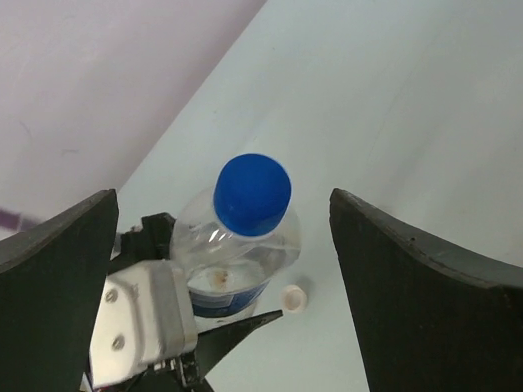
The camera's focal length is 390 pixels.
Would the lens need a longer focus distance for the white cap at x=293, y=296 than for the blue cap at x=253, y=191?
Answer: yes
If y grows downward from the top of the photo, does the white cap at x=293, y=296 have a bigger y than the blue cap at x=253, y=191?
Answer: yes
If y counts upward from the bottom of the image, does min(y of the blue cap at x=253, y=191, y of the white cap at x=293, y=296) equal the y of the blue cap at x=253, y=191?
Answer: no
